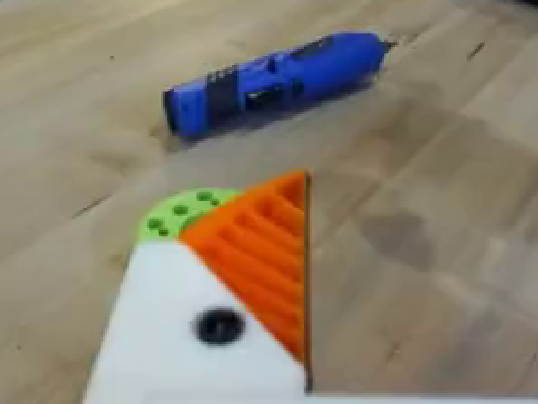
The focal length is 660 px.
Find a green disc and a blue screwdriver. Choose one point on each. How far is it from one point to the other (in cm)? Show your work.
Green disc: pixel (172, 214), depth ~ 39.8 cm
Blue screwdriver: pixel (294, 76), depth ~ 51.6 cm
Offset across the image ~ 12.2 cm
Depth offset = 51.6 - 39.8 = 11.8 cm
Distance = sqrt(offset across the image**2 + depth offset**2) = sqrt(12.2**2 + 11.8**2) = 17.0 cm
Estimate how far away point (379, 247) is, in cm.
41.8
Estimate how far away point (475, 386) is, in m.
0.339
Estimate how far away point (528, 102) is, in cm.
58.3
